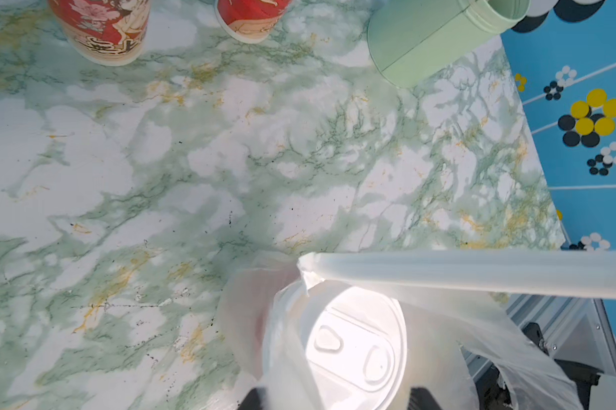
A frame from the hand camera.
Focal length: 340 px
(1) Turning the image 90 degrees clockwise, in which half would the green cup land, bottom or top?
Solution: Bottom.
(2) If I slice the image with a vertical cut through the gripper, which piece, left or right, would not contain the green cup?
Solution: Left.
